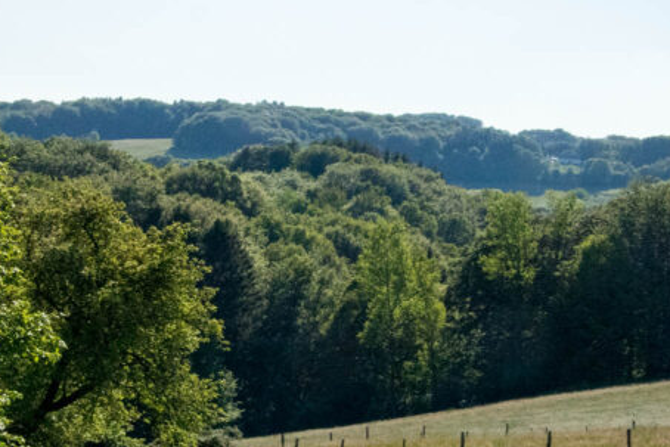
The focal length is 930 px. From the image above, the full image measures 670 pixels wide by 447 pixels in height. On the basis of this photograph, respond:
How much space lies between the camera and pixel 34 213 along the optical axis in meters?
35.1

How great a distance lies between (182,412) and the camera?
3620cm

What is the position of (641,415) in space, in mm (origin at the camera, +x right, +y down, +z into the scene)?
(21989, 13891, 66967)

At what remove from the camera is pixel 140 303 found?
34006 mm

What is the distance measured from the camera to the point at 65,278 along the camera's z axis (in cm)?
3334

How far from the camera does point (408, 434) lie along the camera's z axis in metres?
65.9

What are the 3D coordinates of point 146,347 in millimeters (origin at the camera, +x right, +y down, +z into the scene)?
(-7110, 4690, 34451)

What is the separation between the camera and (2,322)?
21.5m

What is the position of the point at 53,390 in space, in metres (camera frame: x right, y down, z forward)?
(-10.11, 6.00, 32.60)

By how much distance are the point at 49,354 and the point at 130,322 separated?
11320mm

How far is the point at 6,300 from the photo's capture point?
77.4ft

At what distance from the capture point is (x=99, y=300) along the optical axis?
33.2 metres

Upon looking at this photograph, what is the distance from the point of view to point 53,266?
1307 inches
